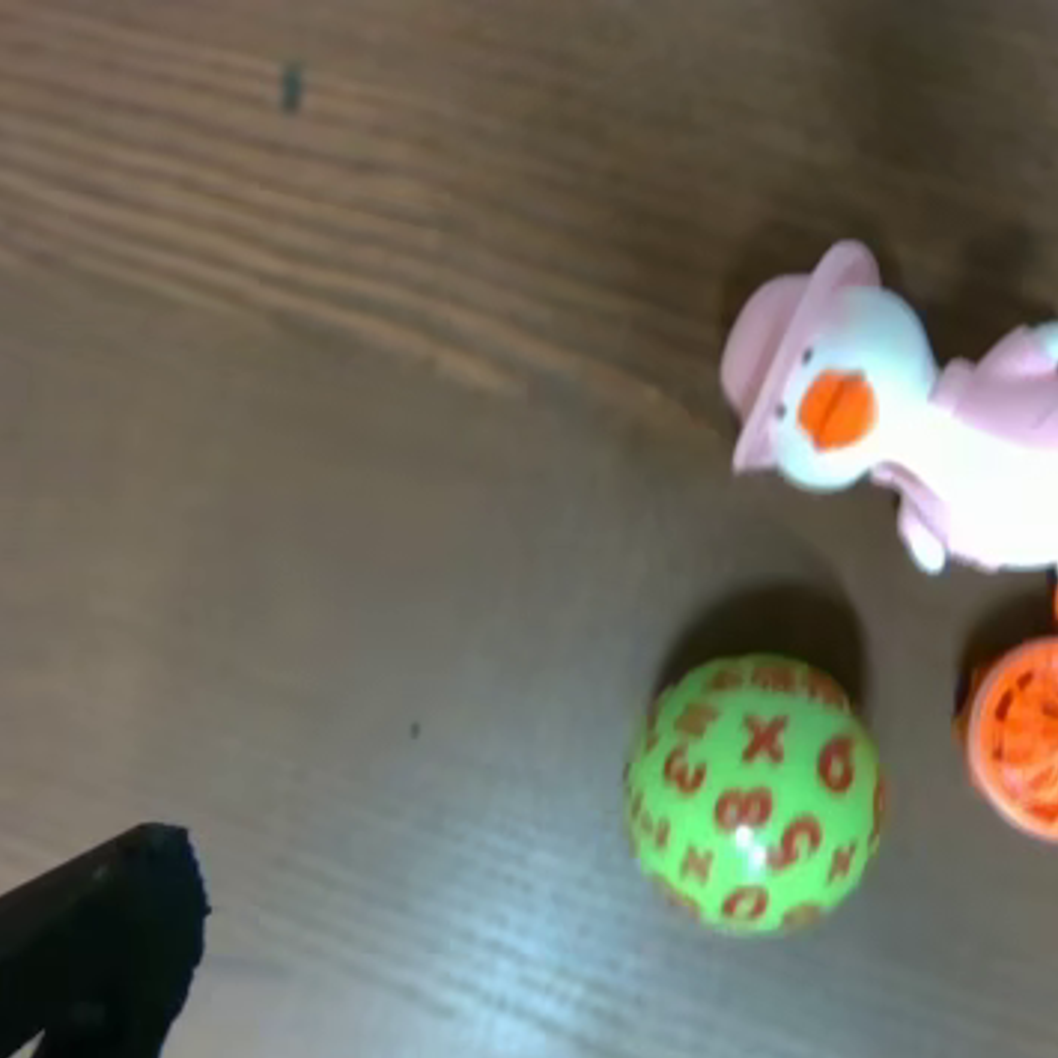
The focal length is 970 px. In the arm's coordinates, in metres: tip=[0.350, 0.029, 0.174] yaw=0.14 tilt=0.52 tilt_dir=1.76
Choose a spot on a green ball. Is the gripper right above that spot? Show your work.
Green ball: at (755, 785)
Going straight down, the gripper lands at: (658, 715)
Offset right in the picture ≈ 0.021 m
Offset up in the picture ≈ -0.013 m
Picture right, in the arm's axes = (cos(yaw), sin(yaw)) = (cos(0.14), sin(0.14)) = (0.990, 0.140)
Picture up, in the arm's axes = (-sin(yaw), cos(yaw)) = (-0.140, 0.990)
Move = offset right · picture right + offset up · picture up = 0.021 · (0.990, 0.140) + (-0.013) · (-0.140, 0.990) = (0.023, -0.010) m
New position = tip + move = (0.350, 0.029) + (0.023, -0.010) = (0.373, 0.019) m
Distance to move = √(0.023² + (-0.010)²) = 0.025 m
Lined up (within 0.02 m)? 0.025 ≥ 0.02, so no
